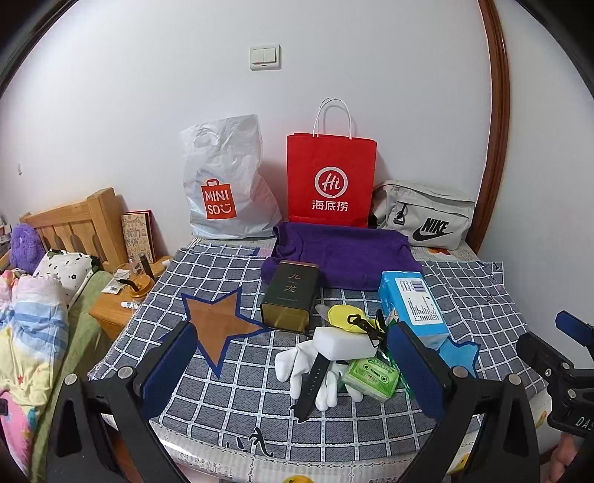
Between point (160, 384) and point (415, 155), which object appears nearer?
point (160, 384)

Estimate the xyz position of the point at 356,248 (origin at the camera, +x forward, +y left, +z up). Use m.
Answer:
(0.589, -0.167, 0.026)

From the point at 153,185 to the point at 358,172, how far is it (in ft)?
2.34

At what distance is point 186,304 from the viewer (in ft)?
1.35

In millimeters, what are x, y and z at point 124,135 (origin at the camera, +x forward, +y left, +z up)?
(589, 634, 464)

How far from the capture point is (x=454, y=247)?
0.60 m

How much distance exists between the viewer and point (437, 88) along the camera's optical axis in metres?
0.46

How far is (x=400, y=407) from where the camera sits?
25.2 centimetres

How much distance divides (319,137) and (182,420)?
0.62 m

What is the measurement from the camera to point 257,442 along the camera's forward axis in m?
0.21

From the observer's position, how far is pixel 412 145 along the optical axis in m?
0.58

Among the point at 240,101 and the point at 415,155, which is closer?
the point at 240,101

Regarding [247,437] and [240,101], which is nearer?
[247,437]

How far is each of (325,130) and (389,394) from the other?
65.7cm

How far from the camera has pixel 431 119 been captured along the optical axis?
525 millimetres

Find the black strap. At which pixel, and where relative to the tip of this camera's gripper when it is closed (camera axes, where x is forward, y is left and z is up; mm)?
[316,383], offset (144, -31, -134)

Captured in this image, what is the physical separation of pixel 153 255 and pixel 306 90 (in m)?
0.82

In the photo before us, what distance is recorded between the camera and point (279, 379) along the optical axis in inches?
11.42
